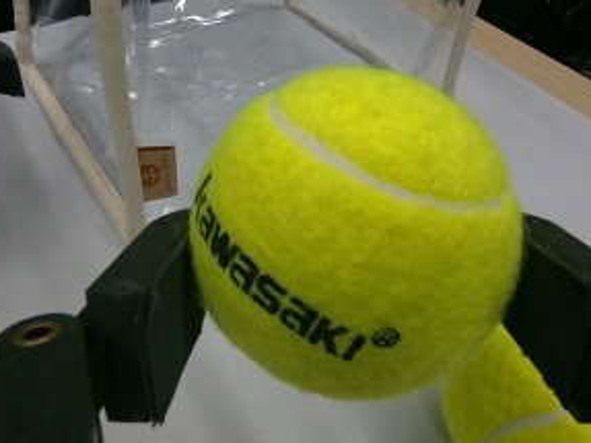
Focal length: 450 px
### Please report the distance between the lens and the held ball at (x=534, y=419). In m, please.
Approx. 0.138 m.

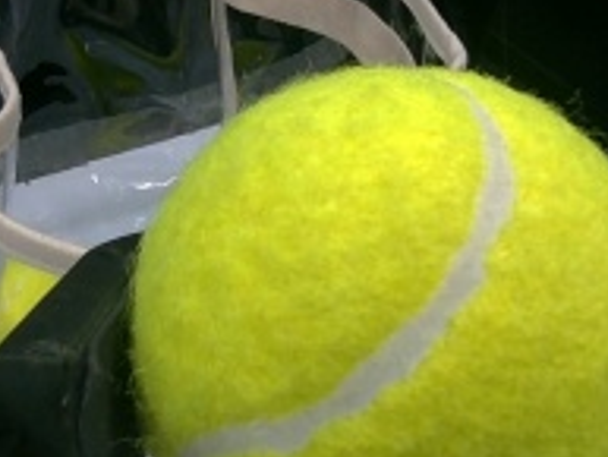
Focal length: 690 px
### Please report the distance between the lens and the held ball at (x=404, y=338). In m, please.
Approx. 0.060 m.

